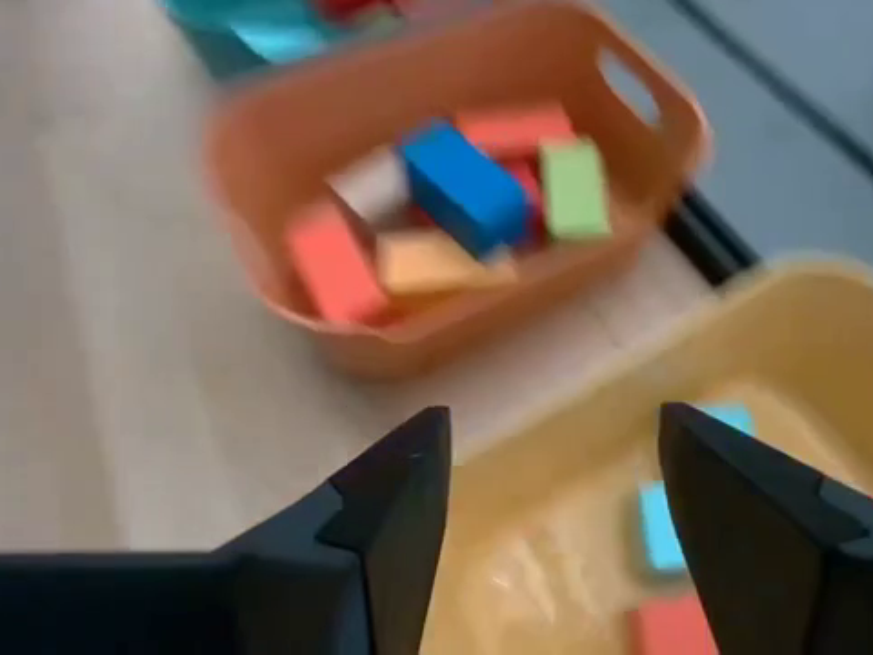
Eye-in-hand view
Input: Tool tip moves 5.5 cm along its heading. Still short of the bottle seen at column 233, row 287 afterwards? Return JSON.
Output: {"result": null}
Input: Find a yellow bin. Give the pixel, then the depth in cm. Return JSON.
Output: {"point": [857, 364], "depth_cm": 22.9}
